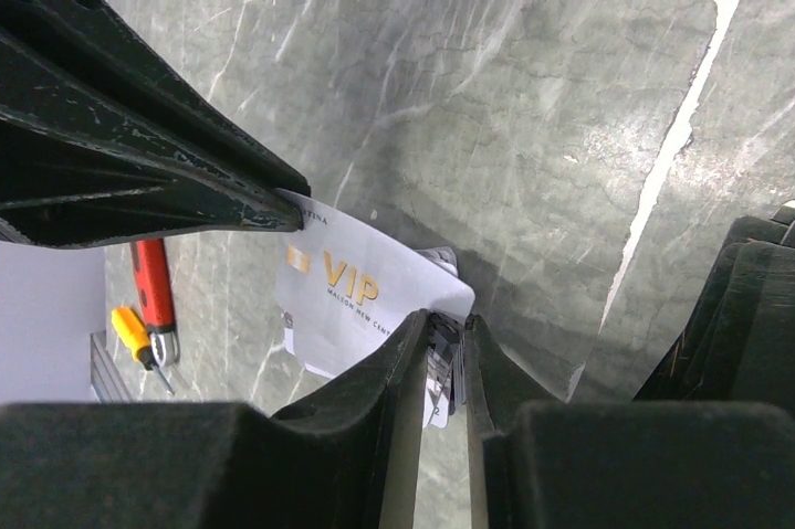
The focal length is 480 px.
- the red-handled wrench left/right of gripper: left
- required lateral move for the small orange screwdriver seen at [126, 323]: left
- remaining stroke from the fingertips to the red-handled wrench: 0.15m
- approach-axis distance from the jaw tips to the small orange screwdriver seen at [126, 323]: 0.15m
